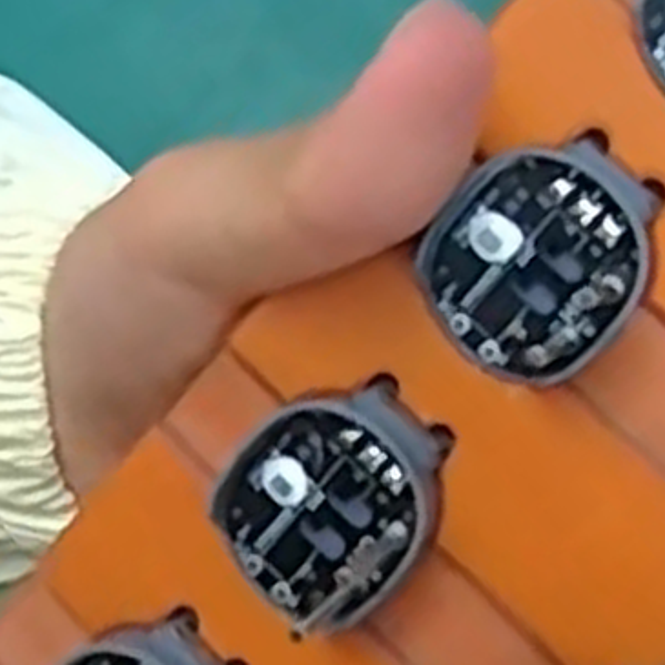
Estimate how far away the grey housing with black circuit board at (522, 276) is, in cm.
16.6
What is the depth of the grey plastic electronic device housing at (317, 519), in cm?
17.2
